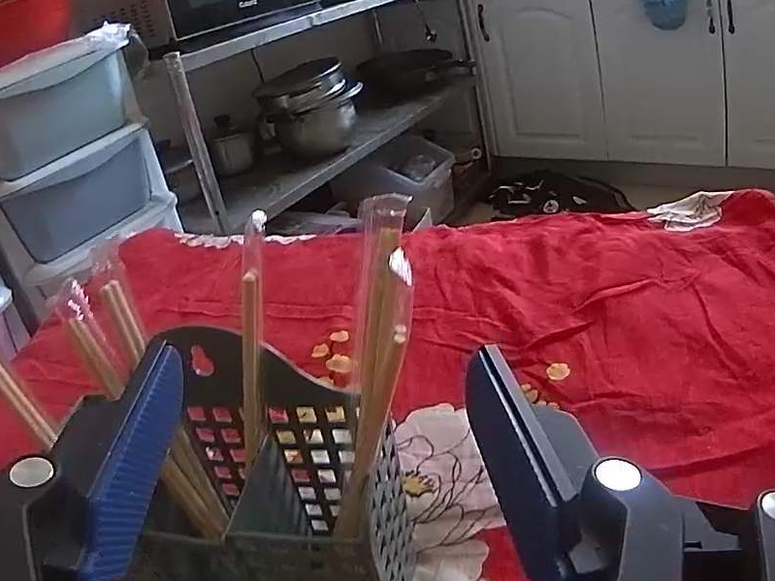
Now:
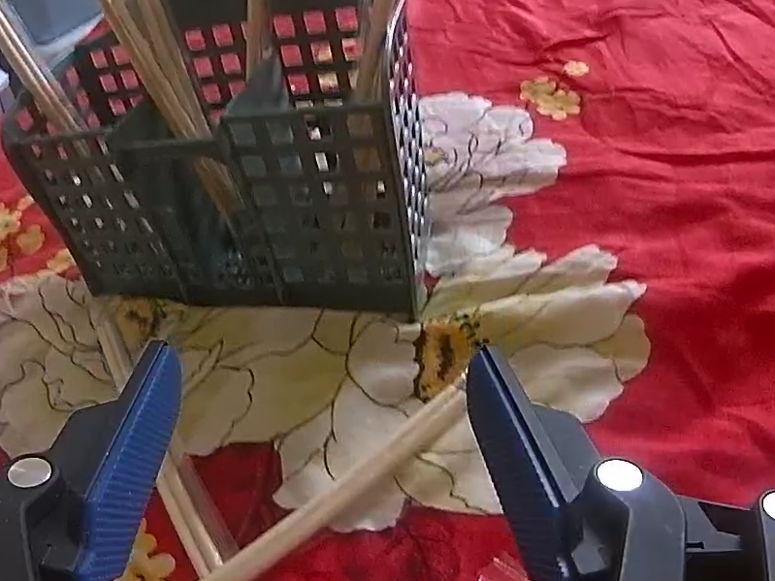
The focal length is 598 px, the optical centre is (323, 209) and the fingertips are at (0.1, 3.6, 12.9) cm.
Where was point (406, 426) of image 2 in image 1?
out of view
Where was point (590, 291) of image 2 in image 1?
out of view
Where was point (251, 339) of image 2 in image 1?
out of view
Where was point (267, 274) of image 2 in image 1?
out of view
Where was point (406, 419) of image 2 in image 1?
out of view
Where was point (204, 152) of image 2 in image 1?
[212, 550]
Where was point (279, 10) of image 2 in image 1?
[273, 404]
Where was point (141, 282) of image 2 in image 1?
out of view
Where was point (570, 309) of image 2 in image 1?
out of view
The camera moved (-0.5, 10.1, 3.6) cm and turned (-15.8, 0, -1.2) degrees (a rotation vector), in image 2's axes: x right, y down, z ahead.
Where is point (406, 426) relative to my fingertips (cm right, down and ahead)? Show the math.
Match in image 1: out of view, so can't triangulate
Depth by eye ≈ 20.7 cm
Right of the camera ≈ 3.0 cm
Down from the camera ≈ 7.9 cm
From the fingertips = (right, down, depth) - fingertips = (3.0, 7.9, 20.7) - (0.1, 3.6, 12.9) = (2.9, 4.3, 7.8) cm
Is that point where the fingertips would close? no
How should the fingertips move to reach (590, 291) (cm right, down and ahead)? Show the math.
Match in image 1: out of view, so can't triangulate
Depth by eye ≈ 22.2 cm
Right of the camera ≈ 10.7 cm
Down from the camera ≈ 3.3 cm
From the fingertips = (right, down, depth) - fingertips = (10.7, 3.3, 22.2) - (0.1, 3.6, 12.9) = (10.6, -0.3, 9.3) cm
Is that point where the fingertips would close? no
